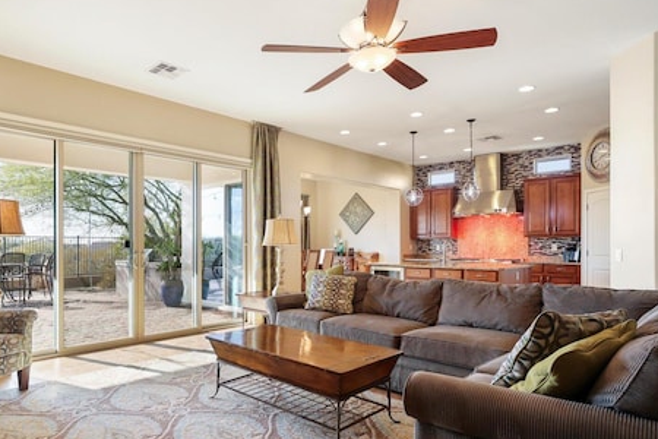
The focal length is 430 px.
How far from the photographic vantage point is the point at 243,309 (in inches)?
210

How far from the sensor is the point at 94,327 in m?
4.51

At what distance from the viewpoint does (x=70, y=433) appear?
2.40 metres

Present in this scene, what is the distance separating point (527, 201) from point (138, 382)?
7.45 metres

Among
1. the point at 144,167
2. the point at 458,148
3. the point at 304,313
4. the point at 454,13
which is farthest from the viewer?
the point at 458,148

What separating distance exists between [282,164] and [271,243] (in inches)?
79.5

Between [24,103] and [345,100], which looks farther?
[345,100]

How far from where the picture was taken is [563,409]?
1.50 m

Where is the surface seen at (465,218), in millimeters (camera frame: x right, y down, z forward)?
(2828, 15, 9424)

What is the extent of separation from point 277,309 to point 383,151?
16.0 ft

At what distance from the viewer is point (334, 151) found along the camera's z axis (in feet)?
25.2

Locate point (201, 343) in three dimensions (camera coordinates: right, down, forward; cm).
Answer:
(-153, 148, 485)

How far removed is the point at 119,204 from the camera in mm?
4763

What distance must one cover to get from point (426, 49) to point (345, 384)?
211cm

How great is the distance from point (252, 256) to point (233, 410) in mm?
3300

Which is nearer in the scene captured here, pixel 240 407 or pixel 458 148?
pixel 240 407

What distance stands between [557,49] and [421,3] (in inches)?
63.8

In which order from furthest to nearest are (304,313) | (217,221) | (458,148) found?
(458,148) > (217,221) > (304,313)

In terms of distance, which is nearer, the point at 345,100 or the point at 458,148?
the point at 345,100

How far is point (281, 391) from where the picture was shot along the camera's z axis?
326 centimetres

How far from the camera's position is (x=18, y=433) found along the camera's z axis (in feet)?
7.76

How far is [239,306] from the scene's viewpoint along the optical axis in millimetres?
6035

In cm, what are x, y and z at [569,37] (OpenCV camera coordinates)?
(198, -151, 392)
